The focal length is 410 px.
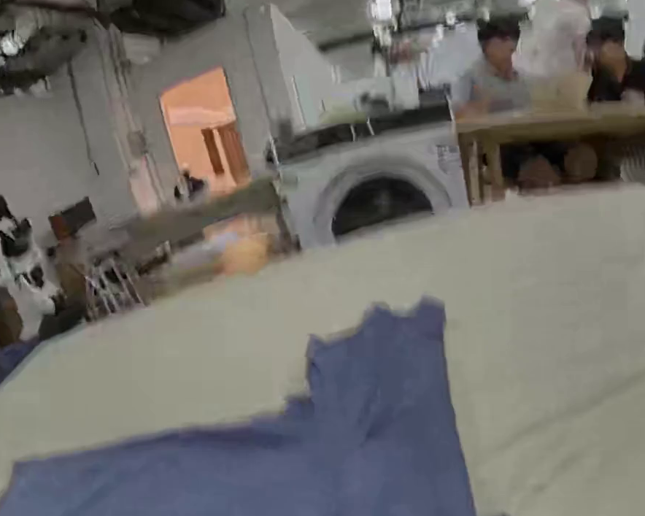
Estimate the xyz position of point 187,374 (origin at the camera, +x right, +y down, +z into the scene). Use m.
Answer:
(-0.184, 0.141, 0.529)

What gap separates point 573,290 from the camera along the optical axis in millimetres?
408

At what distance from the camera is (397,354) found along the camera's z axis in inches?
14.52

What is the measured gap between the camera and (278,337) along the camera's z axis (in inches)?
21.10

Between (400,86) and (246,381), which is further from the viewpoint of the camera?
(400,86)

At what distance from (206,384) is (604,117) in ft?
4.65

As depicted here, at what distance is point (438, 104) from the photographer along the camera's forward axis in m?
1.27

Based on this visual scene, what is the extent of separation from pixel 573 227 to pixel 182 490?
0.66 m

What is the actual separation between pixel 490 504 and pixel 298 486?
0.13 m

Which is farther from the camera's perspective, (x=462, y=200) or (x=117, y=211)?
(x=117, y=211)

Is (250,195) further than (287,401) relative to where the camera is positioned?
Yes

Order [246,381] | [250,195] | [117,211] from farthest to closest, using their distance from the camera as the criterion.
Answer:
1. [117,211]
2. [250,195]
3. [246,381]

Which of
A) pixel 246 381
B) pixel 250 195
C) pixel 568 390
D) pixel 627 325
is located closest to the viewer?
pixel 568 390

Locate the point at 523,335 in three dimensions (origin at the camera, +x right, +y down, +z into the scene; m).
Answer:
(0.189, 0.070, 0.354)

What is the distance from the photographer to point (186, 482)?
308mm

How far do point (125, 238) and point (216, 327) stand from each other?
1.12m

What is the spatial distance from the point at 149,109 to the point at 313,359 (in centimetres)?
687.7

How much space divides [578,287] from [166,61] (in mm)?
6977

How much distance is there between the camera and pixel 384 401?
1.020ft

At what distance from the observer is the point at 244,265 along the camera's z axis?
169.4 centimetres

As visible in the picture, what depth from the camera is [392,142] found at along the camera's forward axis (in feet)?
4.28

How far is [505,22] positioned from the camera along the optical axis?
5.740ft

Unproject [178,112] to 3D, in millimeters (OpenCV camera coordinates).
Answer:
(-2332, -2289, 6251)
